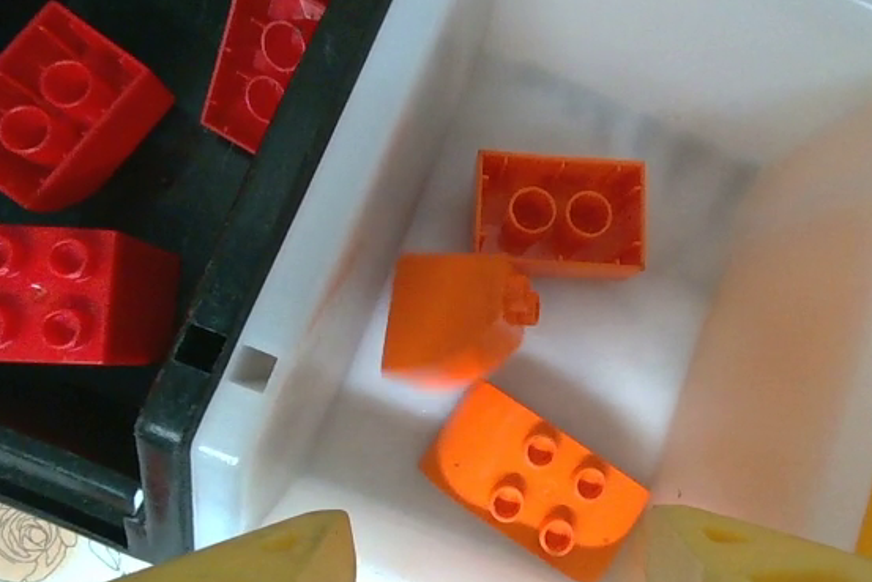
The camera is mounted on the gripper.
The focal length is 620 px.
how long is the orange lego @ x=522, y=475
roughly 5.8 cm

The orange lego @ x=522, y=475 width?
roughly 3.1 cm

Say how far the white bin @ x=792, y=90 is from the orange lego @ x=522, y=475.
roughly 12.4 cm

